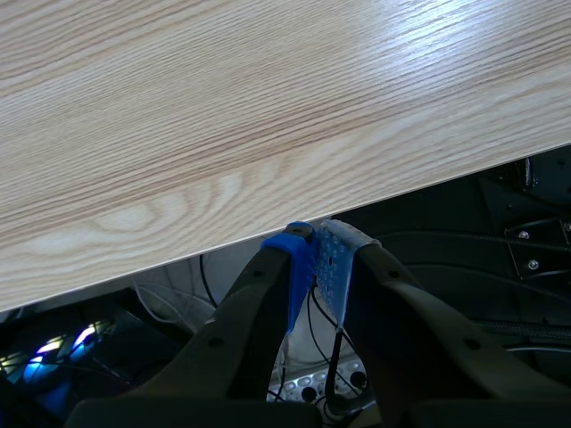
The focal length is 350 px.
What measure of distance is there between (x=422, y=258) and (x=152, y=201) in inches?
11.81

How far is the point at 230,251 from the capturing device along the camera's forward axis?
945 millimetres

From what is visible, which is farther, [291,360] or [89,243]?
[291,360]

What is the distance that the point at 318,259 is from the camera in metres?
0.124

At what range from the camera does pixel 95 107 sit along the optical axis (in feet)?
0.638

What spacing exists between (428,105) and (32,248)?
0.747 feet

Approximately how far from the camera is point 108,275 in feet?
0.628

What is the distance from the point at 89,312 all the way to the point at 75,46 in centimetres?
82.5

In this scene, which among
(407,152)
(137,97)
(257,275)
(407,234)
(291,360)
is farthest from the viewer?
(291,360)

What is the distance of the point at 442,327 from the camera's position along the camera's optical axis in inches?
2.72

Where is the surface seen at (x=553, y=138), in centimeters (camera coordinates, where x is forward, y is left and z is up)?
(15.5, -11.9, 3.7)

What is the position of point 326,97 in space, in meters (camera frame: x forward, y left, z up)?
(0.172, -0.019, 0.061)

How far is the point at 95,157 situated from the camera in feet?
0.637

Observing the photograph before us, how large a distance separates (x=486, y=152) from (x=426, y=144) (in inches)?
1.05

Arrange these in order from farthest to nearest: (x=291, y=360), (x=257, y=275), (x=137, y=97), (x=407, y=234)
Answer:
(x=291, y=360), (x=407, y=234), (x=137, y=97), (x=257, y=275)

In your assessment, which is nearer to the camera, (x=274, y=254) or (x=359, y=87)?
(x=274, y=254)

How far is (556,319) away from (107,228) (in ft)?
1.380

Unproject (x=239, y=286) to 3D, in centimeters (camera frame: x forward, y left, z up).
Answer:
(8.5, 1.2, -1.6)

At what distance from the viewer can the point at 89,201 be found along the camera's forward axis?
19.4 centimetres

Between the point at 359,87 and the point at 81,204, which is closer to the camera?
the point at 359,87

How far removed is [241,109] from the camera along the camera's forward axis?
18.0cm

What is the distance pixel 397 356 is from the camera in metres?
0.081

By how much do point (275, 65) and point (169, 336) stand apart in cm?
82.7
